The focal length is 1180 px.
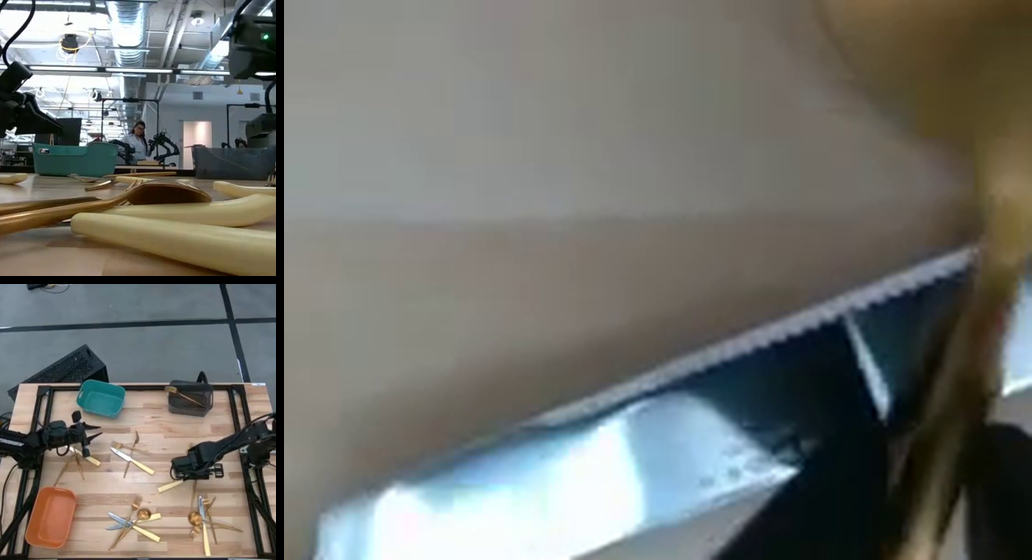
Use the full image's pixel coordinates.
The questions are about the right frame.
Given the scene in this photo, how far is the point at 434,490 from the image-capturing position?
0.333ft

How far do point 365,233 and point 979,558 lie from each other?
0.06 metres

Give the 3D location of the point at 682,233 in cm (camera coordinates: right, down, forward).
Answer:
(0.2, -0.4, 9.4)

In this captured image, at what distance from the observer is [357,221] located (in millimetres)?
96

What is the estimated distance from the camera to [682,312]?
0.10 m

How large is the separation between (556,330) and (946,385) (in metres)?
0.03

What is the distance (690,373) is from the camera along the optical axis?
0.10m

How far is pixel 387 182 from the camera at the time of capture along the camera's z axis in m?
0.09

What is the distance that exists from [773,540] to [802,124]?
0.03 metres

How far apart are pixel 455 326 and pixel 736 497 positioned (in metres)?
0.03

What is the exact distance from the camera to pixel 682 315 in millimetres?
96

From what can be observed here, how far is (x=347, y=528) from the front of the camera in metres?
0.10

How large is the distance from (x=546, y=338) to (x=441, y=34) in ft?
0.08

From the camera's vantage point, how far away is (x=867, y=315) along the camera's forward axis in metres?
0.09

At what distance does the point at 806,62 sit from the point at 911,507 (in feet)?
0.13

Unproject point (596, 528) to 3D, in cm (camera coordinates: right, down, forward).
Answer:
(-0.5, 2.1, 10.2)

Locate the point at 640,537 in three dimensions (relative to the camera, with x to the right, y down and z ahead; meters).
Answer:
(-0.001, 0.024, 0.110)

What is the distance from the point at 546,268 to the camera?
0.10 metres
